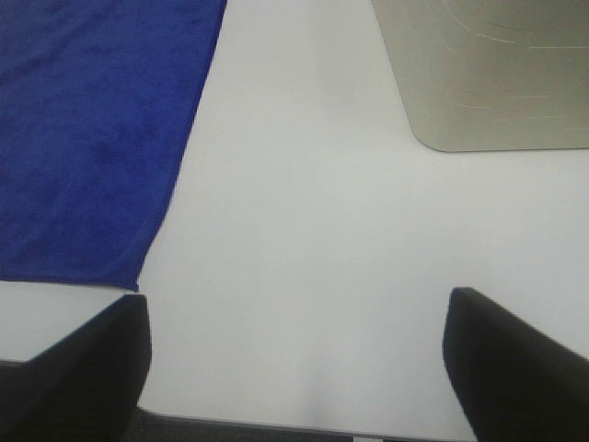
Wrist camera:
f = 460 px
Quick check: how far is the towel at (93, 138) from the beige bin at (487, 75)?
31.7 cm
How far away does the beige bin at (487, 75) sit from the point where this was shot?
30.6 cm
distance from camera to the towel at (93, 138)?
40.2 cm
